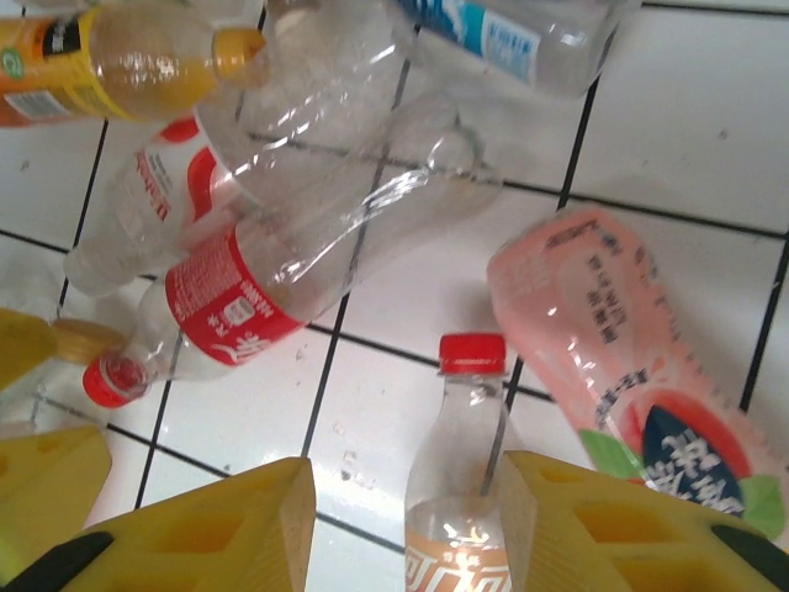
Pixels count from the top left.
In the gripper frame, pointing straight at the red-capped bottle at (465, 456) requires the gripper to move down.
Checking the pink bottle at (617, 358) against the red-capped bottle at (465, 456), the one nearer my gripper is the pink bottle.
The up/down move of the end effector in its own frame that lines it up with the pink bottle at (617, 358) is 0.026 m down.
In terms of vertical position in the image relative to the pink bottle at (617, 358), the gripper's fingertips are further down.
